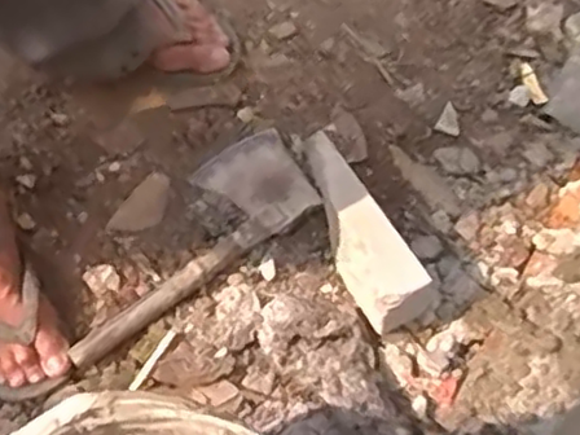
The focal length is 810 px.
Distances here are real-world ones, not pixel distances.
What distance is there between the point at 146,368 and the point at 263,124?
297 millimetres

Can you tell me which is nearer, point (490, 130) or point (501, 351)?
point (501, 351)

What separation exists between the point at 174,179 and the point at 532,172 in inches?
15.10

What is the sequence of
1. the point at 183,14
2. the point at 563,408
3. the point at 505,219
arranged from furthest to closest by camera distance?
the point at 183,14 → the point at 505,219 → the point at 563,408

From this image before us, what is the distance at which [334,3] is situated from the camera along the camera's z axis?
0.970 metres

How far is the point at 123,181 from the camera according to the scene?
0.888m

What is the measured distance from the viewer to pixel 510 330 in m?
0.761

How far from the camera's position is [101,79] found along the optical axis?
89.6 centimetres

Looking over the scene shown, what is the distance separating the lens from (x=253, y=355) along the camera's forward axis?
2.634ft

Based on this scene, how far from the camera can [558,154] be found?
0.876 m

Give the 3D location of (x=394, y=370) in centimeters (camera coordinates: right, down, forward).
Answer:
(10.1, 14.8, 78.8)

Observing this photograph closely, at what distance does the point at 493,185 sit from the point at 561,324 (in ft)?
0.574

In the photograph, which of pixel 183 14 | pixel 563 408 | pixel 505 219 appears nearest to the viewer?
pixel 563 408

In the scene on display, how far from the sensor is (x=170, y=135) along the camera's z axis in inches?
35.59

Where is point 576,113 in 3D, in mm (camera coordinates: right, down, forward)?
(312, -113, 891)

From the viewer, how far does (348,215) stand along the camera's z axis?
2.500 feet

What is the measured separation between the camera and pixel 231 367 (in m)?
0.795

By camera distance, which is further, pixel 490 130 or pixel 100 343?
pixel 490 130

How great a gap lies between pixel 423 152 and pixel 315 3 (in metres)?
0.231

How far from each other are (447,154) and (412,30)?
0.169 m

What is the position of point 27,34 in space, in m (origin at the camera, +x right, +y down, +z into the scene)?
(-0.250, -0.175, 0.769)

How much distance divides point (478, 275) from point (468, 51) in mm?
288
